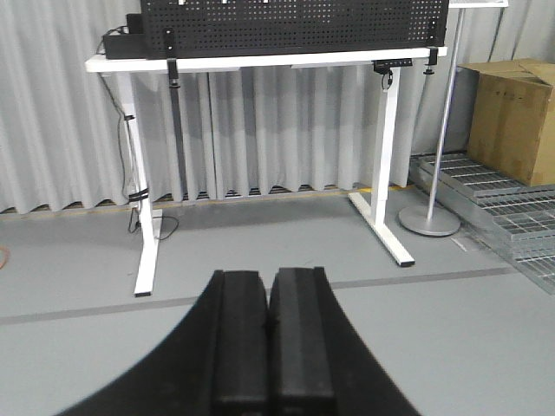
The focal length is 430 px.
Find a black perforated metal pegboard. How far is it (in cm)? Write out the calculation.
Pixel: (211, 28)
Opposite edges: (145, 29), (445, 29)
Apparent size = 445 − 145 = 300 px
Real size ≈ 96.4 cm
Depth = focal length × real size ÷ apparent size = 430 × 96.4 ÷ 300 = 138.2 cm
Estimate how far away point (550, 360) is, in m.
1.274
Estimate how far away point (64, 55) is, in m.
1.925
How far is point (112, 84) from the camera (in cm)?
198.2
